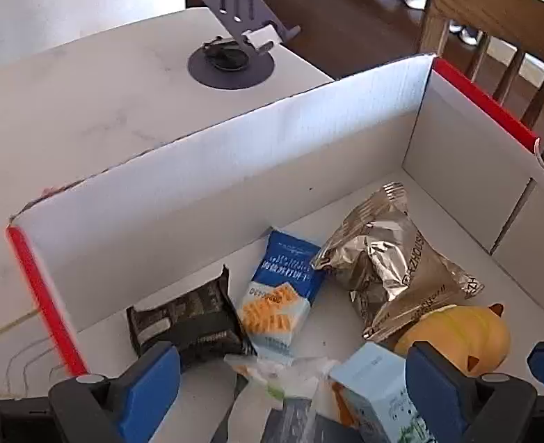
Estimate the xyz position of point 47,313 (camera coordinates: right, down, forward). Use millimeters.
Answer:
(-91, 36, 195)

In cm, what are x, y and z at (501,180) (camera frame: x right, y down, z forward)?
(14.3, -2.6, 30.5)

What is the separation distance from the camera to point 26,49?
108.6 cm

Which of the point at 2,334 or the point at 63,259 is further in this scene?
the point at 2,334

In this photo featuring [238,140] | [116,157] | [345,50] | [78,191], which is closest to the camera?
[78,191]

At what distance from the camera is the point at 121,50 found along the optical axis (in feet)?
1.571

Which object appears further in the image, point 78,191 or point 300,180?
point 300,180

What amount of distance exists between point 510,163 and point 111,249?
23.5cm

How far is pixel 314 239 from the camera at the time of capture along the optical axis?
34.5cm

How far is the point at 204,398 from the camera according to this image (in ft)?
0.892

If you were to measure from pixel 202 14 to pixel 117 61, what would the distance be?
118 mm

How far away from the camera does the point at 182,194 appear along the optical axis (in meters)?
0.271

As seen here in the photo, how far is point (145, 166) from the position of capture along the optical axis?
0.243m

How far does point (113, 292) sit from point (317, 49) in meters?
1.708

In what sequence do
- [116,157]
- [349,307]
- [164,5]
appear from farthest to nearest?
[164,5] > [116,157] > [349,307]

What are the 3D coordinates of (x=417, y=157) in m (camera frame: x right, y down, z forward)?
(0.106, -0.047, 0.369)

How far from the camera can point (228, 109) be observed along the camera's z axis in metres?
0.429

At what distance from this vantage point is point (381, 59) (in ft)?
5.965

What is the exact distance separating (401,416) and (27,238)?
7.35 inches

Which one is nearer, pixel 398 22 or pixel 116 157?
pixel 116 157

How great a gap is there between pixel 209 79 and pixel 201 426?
0.305 m

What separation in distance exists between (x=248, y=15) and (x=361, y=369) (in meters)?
0.320

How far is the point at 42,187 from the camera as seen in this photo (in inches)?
14.21
